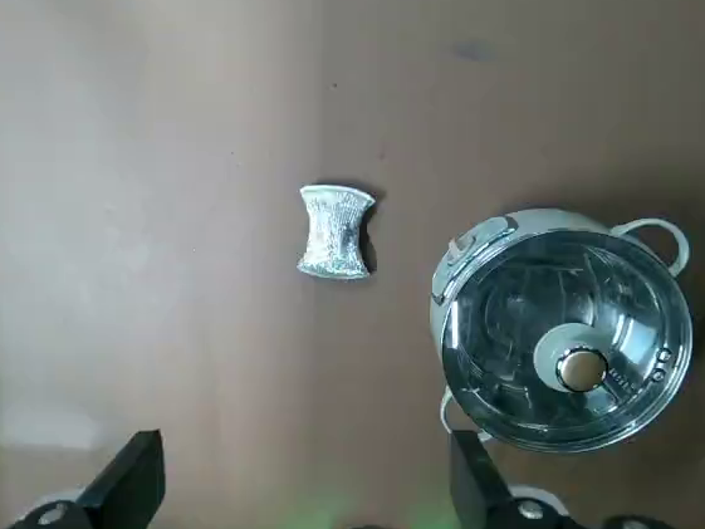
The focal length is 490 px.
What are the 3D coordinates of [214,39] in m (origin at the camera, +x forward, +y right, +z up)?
(0.591, -0.170, 0.277)

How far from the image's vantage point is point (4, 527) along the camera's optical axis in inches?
31.82

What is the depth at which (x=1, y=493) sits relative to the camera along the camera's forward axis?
2.597 ft

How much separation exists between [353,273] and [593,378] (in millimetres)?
300

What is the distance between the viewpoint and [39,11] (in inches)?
23.85

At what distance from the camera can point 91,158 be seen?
643mm

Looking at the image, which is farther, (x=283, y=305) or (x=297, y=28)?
(x=283, y=305)

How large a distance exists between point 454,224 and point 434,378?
0.21m

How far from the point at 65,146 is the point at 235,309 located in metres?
0.32

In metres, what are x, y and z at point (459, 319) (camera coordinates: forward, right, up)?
(0.566, 0.123, -0.064)

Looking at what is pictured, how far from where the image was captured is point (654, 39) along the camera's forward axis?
0.54 m

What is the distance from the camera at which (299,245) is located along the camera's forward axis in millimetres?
639

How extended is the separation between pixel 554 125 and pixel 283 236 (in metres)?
0.36

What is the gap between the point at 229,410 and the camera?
70.8cm

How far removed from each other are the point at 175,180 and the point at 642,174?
1.894ft

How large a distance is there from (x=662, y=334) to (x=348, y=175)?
0.38m

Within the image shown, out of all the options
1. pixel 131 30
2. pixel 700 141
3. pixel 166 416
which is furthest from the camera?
pixel 166 416

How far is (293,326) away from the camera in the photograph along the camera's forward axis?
667mm

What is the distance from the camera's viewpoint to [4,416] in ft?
2.48

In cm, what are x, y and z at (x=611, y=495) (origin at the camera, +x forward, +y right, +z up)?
(67.2, 35.5, -31.8)

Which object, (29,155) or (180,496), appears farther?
(180,496)

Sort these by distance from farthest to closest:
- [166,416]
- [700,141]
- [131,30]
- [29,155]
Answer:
[166,416] → [29,155] → [131,30] → [700,141]

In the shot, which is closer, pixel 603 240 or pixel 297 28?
pixel 603 240
